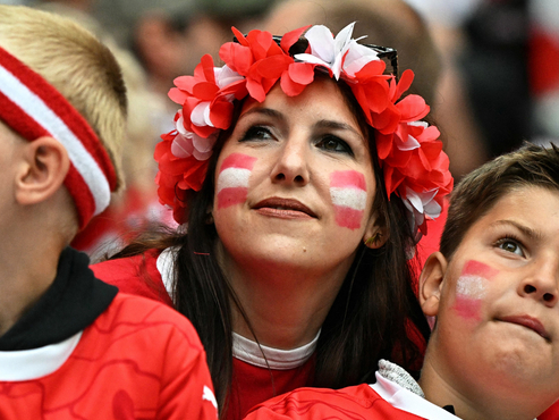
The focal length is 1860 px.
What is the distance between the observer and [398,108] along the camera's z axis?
5238mm

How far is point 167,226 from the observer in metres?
6.19

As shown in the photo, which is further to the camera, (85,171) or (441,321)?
(441,321)

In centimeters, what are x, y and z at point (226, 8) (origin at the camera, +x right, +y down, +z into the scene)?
(-33, -124, 1147)

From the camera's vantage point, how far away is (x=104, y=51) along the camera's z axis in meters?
4.04

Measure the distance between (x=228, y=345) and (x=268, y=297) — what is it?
19cm

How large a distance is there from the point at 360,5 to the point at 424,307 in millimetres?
2519

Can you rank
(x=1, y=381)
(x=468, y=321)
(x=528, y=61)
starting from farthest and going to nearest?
(x=528, y=61), (x=468, y=321), (x=1, y=381)

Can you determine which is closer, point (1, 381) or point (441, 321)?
point (1, 381)

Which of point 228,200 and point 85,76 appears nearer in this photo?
point 85,76

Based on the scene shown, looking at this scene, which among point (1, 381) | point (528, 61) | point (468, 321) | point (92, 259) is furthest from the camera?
point (528, 61)

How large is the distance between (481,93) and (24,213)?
7616 mm

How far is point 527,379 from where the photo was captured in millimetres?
4534

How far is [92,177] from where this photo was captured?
378 cm

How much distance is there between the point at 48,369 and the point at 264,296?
178cm

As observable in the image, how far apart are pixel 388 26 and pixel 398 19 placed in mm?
208

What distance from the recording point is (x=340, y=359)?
5377mm

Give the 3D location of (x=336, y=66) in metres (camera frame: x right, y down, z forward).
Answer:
(0.15, -0.39, 5.06)

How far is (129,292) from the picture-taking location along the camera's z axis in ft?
16.8

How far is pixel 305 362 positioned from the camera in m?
5.51

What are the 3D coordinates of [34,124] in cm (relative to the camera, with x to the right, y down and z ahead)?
(-47, -16, 355)

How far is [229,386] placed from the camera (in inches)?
200

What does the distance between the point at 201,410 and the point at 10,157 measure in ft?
2.09
